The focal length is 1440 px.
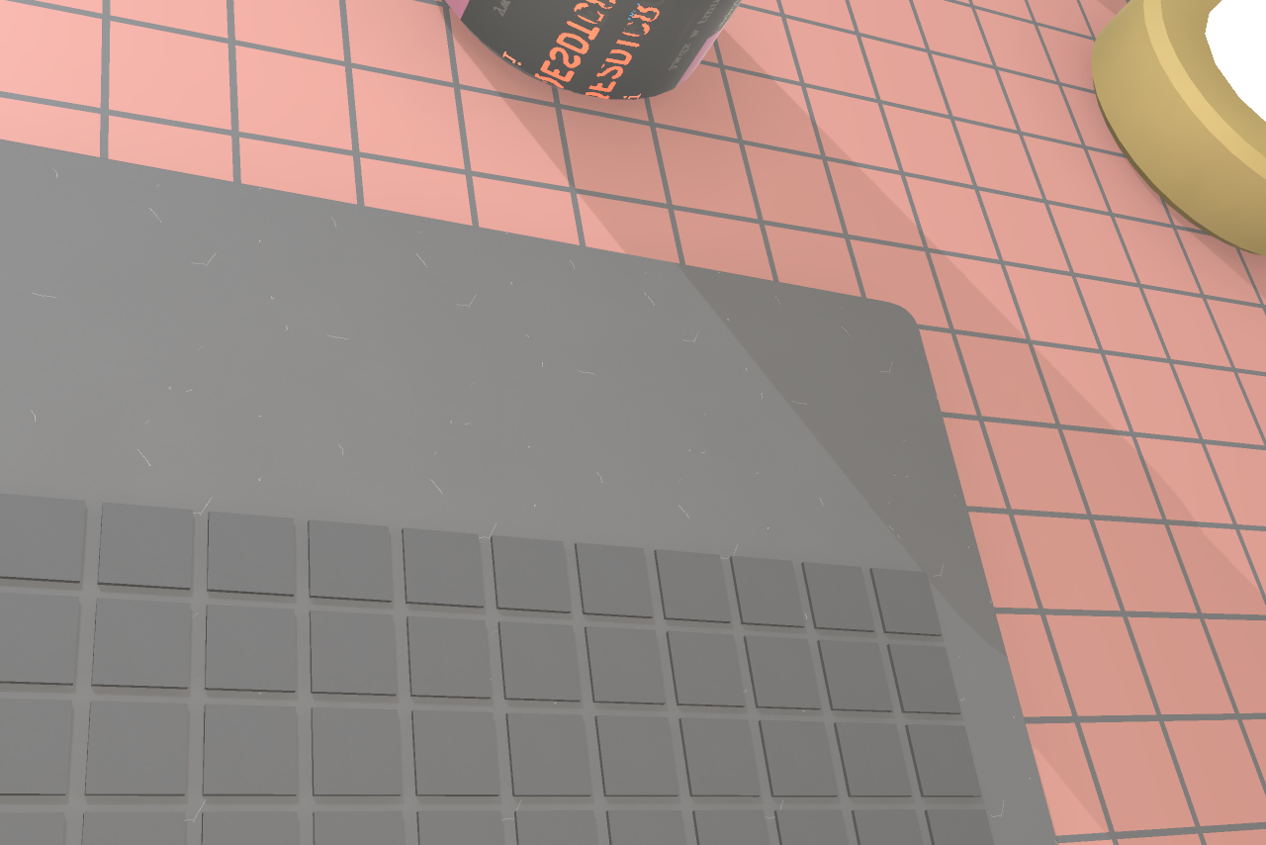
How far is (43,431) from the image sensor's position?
26.6 centimetres

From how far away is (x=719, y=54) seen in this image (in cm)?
43.1

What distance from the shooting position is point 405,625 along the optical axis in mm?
278

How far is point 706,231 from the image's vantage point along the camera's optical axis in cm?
39.0

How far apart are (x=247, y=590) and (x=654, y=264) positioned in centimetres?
13.8

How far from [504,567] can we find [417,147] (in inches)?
4.77

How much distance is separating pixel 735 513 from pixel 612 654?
0.169ft

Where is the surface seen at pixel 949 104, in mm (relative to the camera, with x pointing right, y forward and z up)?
(104, 471, 104)

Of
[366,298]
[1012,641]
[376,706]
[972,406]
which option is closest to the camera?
[376,706]

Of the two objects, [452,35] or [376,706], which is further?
[452,35]

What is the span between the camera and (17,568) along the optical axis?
0.25 meters

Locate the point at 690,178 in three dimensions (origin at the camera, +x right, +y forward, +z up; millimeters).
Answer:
(16, 397, 67)

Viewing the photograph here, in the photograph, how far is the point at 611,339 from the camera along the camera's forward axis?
0.34m

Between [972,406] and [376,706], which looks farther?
[972,406]

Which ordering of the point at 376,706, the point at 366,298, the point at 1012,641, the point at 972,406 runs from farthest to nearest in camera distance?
the point at 972,406 → the point at 1012,641 → the point at 366,298 → the point at 376,706

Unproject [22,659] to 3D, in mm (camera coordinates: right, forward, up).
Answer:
(-103, 243, -40)

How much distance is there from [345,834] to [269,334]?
0.343 ft

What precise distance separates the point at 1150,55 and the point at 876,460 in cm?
21.8

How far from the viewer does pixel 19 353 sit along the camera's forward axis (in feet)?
0.89

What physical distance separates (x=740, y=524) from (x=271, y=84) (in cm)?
15.5

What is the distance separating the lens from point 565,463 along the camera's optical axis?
1.032 ft

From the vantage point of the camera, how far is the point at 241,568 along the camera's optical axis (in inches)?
10.56
